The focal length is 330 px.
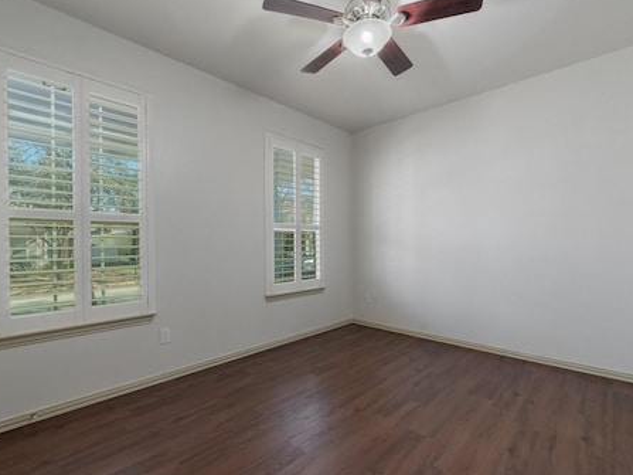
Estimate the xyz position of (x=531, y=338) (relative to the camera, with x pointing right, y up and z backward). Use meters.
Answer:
(2.13, -1.00, -3.18)

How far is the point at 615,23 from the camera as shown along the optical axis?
242 cm

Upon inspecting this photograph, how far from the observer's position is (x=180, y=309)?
2.90 metres

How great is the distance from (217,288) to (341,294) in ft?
6.51

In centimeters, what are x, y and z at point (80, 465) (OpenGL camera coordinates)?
(-126, -123, -172)

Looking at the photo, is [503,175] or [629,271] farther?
[503,175]

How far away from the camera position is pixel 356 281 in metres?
4.76

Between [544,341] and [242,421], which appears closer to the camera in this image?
[242,421]

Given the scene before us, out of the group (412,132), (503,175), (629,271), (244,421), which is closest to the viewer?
(244,421)

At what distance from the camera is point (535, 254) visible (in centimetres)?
318

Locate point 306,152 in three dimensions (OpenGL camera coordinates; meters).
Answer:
(-0.12, 1.06, -4.14)

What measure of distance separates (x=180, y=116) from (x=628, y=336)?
4.28 meters

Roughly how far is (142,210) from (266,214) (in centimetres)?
130

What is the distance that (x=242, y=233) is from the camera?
3.42 metres

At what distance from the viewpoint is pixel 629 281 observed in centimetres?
271

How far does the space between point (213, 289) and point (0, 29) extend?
2307 millimetres

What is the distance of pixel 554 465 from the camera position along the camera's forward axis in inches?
66.1

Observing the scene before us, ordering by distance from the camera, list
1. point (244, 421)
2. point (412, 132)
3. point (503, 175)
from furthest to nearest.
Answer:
1. point (412, 132)
2. point (503, 175)
3. point (244, 421)

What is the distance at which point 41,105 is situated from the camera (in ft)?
7.30

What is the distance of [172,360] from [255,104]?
2672mm

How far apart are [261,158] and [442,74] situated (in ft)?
6.48

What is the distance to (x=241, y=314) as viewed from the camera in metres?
3.37

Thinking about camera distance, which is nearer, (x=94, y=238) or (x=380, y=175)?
(x=94, y=238)
